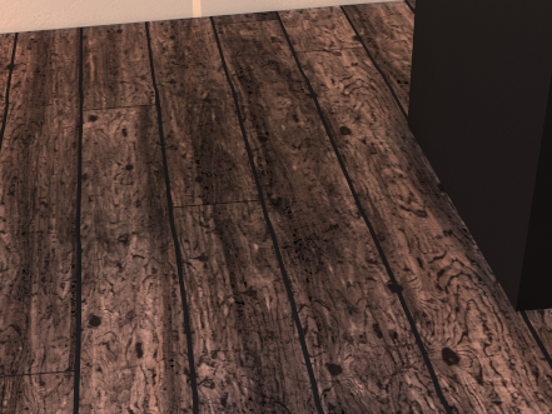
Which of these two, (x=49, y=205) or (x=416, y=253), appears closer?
(x=416, y=253)

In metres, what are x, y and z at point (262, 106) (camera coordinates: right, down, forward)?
(-0.04, -0.27, 3.03)

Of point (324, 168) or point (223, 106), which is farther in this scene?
point (223, 106)

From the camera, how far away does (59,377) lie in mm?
2009

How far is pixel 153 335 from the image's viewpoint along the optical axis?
6.95ft

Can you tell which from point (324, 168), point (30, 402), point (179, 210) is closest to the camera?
point (30, 402)

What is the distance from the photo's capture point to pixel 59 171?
2721 mm

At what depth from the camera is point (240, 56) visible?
336cm

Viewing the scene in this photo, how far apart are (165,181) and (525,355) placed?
99 cm

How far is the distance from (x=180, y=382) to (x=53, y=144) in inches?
42.1

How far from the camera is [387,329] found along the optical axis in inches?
84.0

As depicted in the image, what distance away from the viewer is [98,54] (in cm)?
341

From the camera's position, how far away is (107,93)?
3.14m

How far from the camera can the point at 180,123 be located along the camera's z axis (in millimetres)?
2956

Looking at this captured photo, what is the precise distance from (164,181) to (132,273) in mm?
408

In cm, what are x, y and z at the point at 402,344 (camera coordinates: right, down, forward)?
(23, 26, 209)

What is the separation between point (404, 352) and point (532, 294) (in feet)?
0.92

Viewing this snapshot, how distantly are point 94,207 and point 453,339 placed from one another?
3.00 feet

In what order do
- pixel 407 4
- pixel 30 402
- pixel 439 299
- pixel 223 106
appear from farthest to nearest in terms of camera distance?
pixel 407 4 > pixel 223 106 > pixel 439 299 > pixel 30 402

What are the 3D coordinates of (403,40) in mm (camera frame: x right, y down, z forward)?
(379, -499, 3433)

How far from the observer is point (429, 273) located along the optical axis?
230cm

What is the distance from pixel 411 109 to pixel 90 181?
32.5 inches
